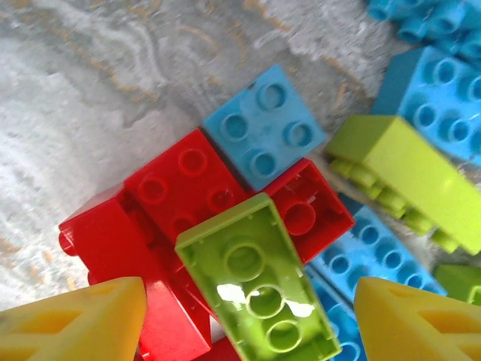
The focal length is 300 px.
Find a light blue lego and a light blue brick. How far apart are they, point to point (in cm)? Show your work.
Light blue lego: at (264, 128), depth ≈ 10.1 cm
Light blue brick: at (368, 251), depth ≈ 11.9 cm
Offset in the image plane ≈ 6.4 cm
Depth offset = 11.9 - 10.1 = 1.8 cm
Straight-line distance = √(offset in the image plane² + depth offset²) = √(6.4² + 1.8²) = 6.6 cm
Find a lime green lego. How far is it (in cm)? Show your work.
Position in the image: (239, 256)
Edges: (217, 314), (304, 271)
Span in the image = √((304 - 217)² + (314 - 271)²) = 97 px
Real span ≈ 3.1 cm
Depth = focal length × real span / span in the image = 300 × 3.1 / 97 = 9.6 cm
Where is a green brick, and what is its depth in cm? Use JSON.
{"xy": [460, 280], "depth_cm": 13.2}
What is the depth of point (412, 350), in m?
0.061
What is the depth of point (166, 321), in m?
0.103
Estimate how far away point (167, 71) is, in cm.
11.0
